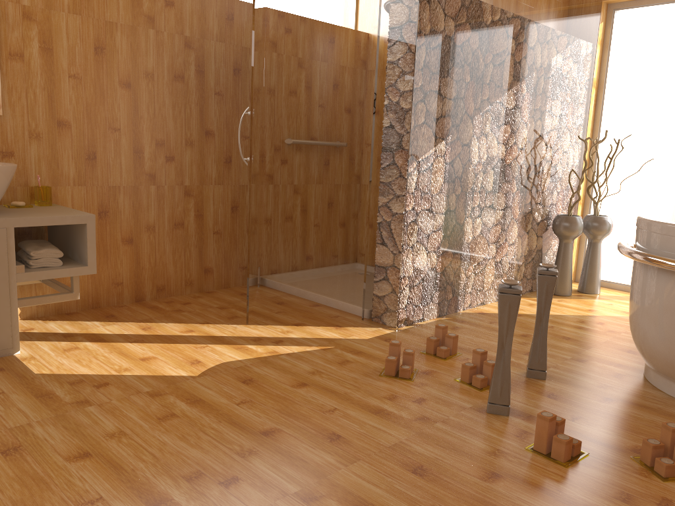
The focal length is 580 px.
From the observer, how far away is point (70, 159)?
2.94m

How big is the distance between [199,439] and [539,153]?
287 centimetres

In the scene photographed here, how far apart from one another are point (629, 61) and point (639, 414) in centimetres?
289

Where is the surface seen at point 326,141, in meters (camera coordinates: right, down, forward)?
(-0.08, -0.77, 4.06)

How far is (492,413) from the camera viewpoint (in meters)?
2.08

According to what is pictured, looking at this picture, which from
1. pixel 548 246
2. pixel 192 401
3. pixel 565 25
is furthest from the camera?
pixel 548 246

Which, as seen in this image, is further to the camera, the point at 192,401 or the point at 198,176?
the point at 198,176

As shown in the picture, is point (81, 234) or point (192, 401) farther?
point (81, 234)

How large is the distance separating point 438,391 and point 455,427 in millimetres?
299

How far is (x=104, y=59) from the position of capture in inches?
117

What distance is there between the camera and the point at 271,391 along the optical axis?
2.18 meters

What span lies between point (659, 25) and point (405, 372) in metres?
3.17

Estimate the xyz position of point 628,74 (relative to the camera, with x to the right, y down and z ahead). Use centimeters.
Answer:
(204, -125, 410)

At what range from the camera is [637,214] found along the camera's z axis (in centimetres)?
413

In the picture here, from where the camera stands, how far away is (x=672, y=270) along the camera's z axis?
81.0 inches

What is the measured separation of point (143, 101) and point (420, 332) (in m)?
1.93

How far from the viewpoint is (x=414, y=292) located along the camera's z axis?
3037mm

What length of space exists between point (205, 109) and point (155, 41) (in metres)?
0.46

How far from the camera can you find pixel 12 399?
201cm

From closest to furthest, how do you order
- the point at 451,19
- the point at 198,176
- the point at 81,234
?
1. the point at 81,234
2. the point at 451,19
3. the point at 198,176

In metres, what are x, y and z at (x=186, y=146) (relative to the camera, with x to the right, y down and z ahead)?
(-0.87, -0.61, 3.38)

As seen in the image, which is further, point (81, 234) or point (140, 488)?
point (81, 234)

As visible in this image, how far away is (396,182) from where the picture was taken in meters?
2.91
